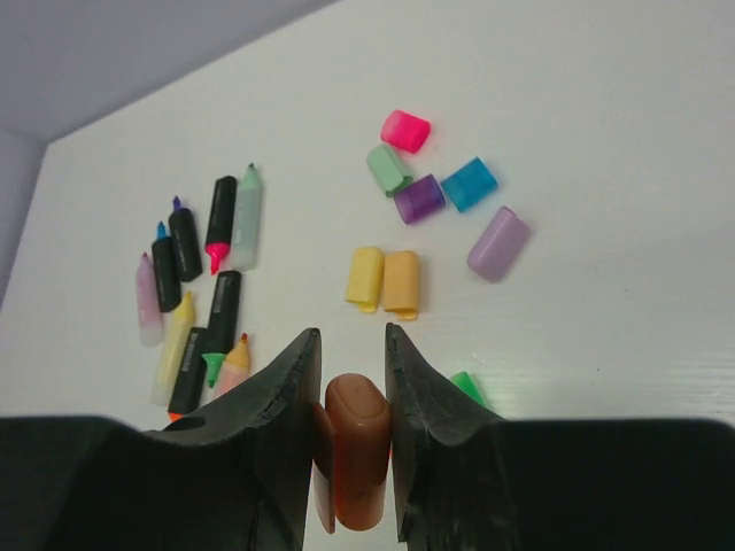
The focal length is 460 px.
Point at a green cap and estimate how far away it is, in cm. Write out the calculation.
Pixel: (388, 169)
Edges: (375, 177), (400, 161)
Apparent size = sqrt((400 - 375)^2 + (177 - 161)^2) = 30 px
Actual size ≈ 2.1 cm
Depth = focal length * actual size / apparent size = 460 * 2.1 / 30 = 32.2 cm
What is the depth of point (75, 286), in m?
0.537
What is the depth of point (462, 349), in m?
0.278
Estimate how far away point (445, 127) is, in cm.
33.2
